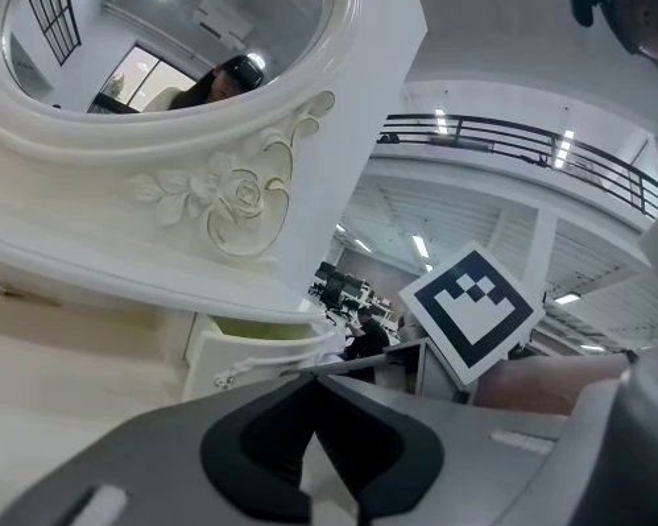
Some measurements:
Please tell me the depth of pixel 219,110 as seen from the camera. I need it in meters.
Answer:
Depth: 0.179m.
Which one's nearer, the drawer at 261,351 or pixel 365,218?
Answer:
The drawer at 261,351, it seems.
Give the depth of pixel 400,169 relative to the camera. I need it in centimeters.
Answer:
Pixel 400,169 sits about 254.0cm away.
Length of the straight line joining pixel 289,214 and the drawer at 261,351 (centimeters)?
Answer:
Estimated: 25.5cm.
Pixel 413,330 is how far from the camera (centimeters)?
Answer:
Looks like 12.3cm.
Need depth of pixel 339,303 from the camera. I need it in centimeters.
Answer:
Somewhere near 534.4cm.
